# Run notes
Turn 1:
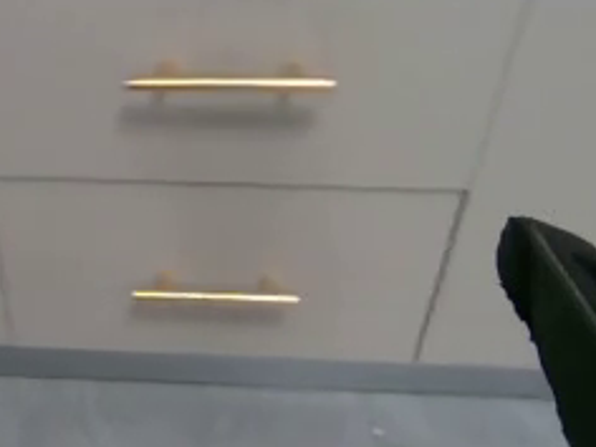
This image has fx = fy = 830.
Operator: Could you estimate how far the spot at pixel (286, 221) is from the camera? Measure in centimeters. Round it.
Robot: 75
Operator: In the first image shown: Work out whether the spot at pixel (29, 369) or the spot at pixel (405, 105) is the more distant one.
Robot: spot at pixel (29, 369)
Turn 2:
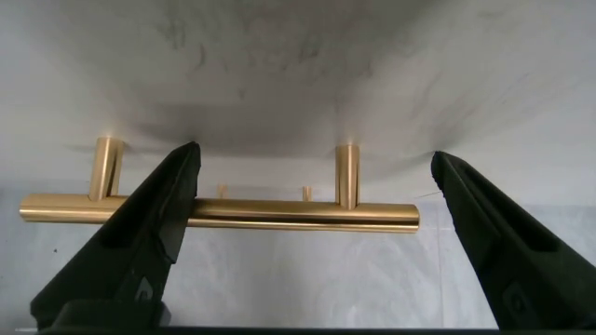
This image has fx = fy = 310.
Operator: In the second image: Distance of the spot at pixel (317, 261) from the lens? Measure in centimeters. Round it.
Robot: 50
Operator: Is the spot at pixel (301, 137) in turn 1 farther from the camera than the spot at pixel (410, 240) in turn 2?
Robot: yep
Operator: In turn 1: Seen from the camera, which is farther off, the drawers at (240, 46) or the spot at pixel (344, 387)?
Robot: spot at pixel (344, 387)
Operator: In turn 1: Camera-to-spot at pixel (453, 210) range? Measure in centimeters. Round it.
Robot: 76
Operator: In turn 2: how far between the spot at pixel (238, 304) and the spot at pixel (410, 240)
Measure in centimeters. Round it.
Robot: 30
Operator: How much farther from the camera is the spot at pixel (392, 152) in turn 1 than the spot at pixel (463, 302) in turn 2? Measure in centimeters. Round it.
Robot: 21
